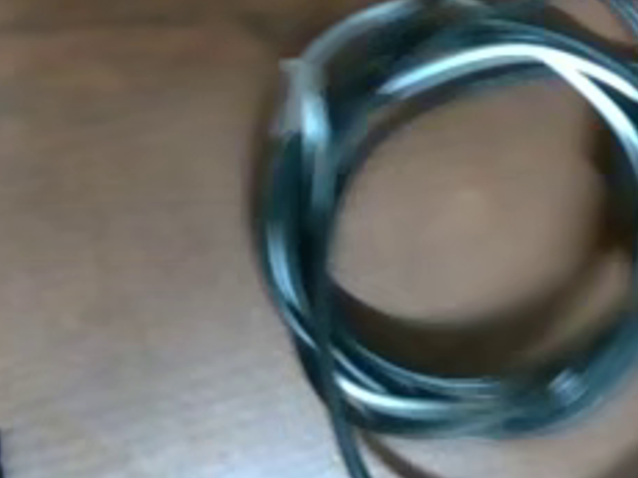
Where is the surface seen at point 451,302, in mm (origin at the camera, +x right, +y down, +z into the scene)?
(38, 17, 253)

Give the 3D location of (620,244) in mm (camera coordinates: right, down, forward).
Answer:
(89, 2, 260)

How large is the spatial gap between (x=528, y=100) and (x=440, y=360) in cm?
7.9

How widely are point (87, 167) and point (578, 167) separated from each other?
13.8 centimetres

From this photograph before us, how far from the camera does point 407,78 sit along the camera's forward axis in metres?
0.241

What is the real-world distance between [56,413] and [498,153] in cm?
13.8

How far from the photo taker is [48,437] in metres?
0.239

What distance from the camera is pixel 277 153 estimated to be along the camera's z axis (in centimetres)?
24.2

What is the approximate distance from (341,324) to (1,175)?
9.7 cm

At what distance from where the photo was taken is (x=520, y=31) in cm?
23.8

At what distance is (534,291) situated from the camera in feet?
0.841

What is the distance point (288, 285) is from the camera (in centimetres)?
23.5

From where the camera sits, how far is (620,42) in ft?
0.856

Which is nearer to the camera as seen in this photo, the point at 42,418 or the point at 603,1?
the point at 42,418

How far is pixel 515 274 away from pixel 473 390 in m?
0.035

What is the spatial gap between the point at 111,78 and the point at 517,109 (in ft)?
0.376

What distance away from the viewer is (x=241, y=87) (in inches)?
9.69

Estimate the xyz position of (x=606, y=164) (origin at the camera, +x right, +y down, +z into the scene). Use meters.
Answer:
(0.085, -0.022, 0.260)

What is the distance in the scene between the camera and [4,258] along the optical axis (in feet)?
0.780

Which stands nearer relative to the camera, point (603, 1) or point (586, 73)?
point (586, 73)

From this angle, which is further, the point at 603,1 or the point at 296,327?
the point at 603,1
